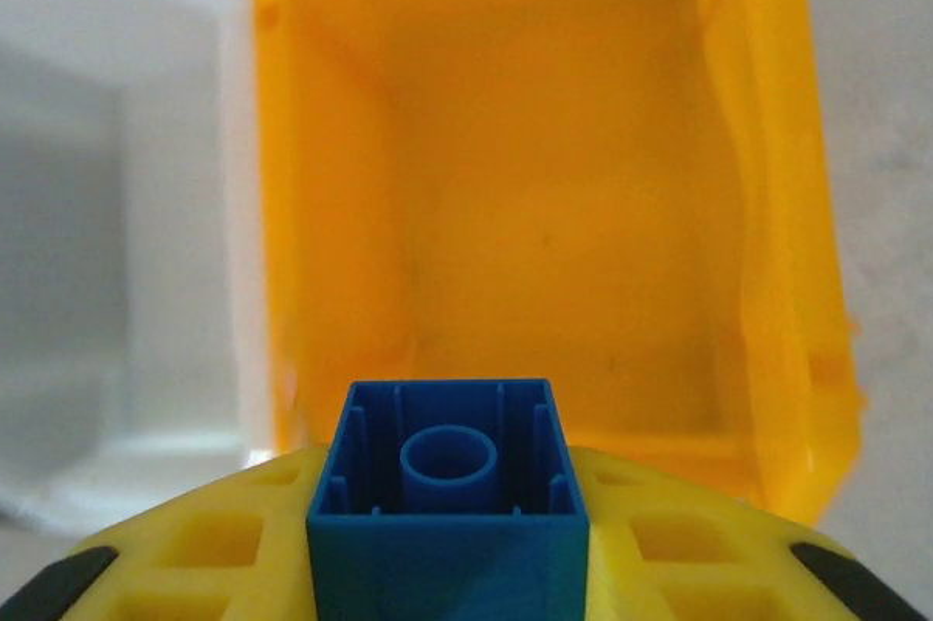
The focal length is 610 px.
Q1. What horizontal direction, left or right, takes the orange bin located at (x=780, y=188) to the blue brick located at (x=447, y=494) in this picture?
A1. left

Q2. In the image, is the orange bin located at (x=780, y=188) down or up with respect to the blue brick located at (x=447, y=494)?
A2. up

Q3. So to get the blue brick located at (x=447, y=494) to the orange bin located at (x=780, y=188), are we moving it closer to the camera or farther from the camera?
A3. farther

